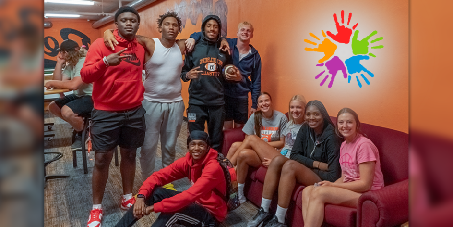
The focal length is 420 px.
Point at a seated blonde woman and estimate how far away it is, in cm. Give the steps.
Location: (265, 148)
Edges: (238, 192), (306, 103)
Apparent size = √((306 − 238)² + (192 − 103)²) = 112 px
True size ≈ 108.5 cm
Distance = focal length × true size ÷ apparent size = 420 × 108.5 ÷ 112 = 406.9 cm
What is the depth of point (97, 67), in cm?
334.8
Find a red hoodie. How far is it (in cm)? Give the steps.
Location: (198, 187)
Edges: (143, 184), (225, 185)
Apparent size = √((225 − 143)² + (185 − 184)²) = 82 px
True size ≈ 69.9 cm
Distance = focal length × true size ÷ apparent size = 420 × 69.9 ÷ 82 = 358.0 cm
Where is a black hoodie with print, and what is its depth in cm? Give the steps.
Location: (208, 68)
Edges: (205, 104), (210, 15)
Apparent size = √((210 − 205)² + (104 − 15)²) = 89 px
True size ≈ 86.6 cm
Distance = focal length × true size ÷ apparent size = 420 × 86.6 ÷ 89 = 408.7 cm
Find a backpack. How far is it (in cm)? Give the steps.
Location: (229, 183)
Edges: (221, 153), (233, 209)
Apparent size = √((233 − 221)² + (209 − 153)²) = 57 px
True size ≈ 49.6 cm
Distance = focal length × true size ÷ apparent size = 420 × 49.6 ÷ 57 = 365.5 cm
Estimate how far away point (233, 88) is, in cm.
424.5
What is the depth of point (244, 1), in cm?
417.6
